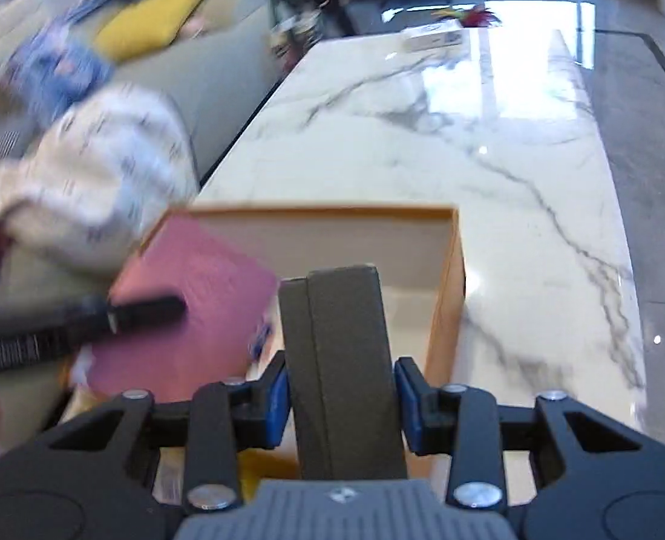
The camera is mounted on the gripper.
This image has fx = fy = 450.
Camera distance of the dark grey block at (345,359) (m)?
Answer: 0.115m or so.
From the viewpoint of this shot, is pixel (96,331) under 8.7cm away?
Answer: no
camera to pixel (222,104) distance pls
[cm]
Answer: 131.7cm.
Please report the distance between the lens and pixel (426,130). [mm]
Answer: 642mm from the camera.
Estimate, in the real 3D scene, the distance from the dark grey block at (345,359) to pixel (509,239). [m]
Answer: That's roughly 0.403m.
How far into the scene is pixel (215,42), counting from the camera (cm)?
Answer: Somewhere near 134.2cm.
